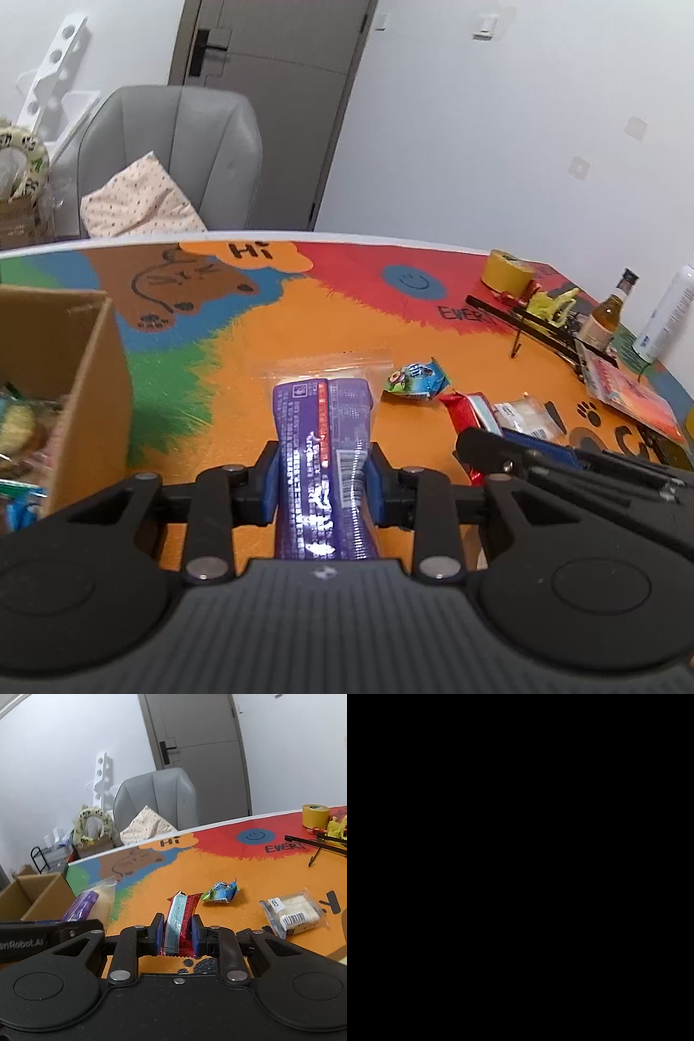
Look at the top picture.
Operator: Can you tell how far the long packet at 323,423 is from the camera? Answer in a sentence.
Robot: From the viewpoint of this photo, the long packet at 323,423 is 14.2 cm away.
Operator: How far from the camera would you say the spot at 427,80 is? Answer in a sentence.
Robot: Relative to the camera, the spot at 427,80 sits at a depth of 124.4 cm.
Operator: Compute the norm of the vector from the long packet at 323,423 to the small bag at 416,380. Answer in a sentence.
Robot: The long packet at 323,423 and the small bag at 416,380 sit about 20.0 cm from each other.
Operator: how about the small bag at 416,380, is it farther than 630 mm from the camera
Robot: nope
